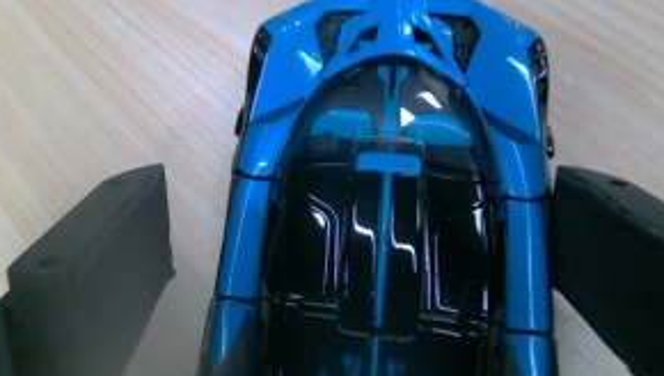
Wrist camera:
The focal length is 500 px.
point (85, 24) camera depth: 152mm
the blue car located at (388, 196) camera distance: 79mm
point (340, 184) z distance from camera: 82mm
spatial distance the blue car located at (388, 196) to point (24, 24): 143mm
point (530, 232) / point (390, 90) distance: 38mm
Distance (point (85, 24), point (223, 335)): 123mm
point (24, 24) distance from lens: 154mm
